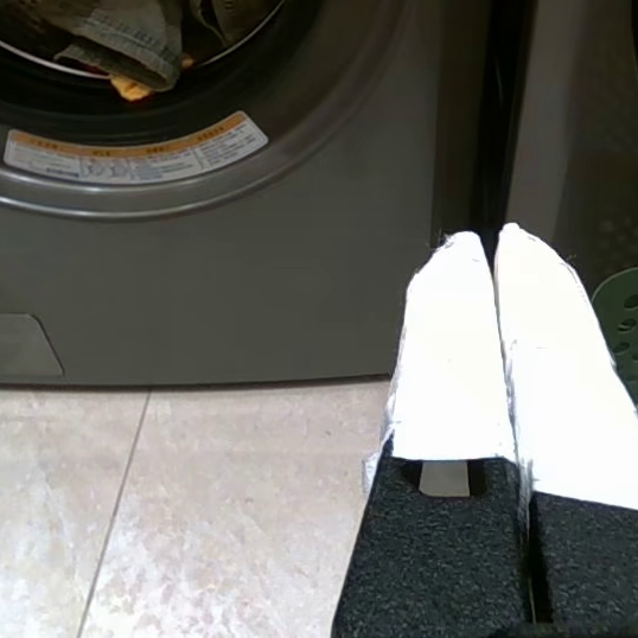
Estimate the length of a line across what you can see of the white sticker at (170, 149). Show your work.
Real size ≈ 24.6 cm
Endpoints: (6, 163), (267, 142)
Size in the image = √((267 − 6)² + (163 − 142)²) = 262 px
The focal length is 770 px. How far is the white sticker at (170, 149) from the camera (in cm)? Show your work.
Distance from the camera = focal length × real size / size in the image = 770 × 24.6 / 262 = 72.3 cm
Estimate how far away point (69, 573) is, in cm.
77.7
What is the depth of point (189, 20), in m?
0.74
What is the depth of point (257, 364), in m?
0.91
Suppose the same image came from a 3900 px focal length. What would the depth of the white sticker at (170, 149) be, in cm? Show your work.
Distance from the camera = focal length × real size / size in the image = 3900 × 24.6 / 262 = 366.2 cm
